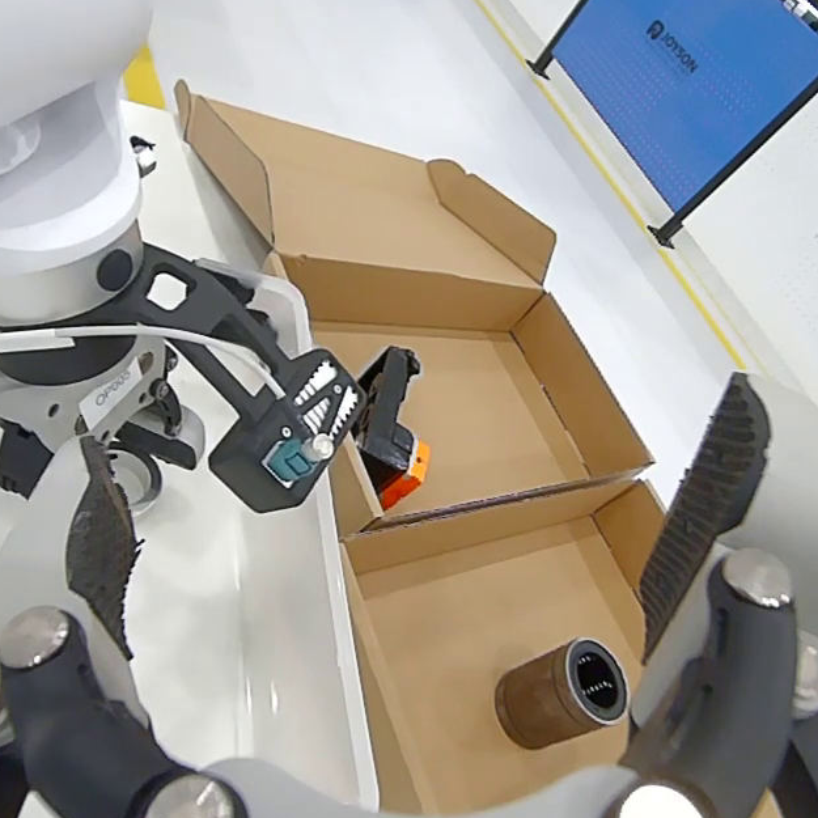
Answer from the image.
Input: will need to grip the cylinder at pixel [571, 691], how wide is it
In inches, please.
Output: 1.9 in
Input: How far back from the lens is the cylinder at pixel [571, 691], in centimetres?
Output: 36.0 cm
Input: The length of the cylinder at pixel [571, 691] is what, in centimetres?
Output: 8.3 cm
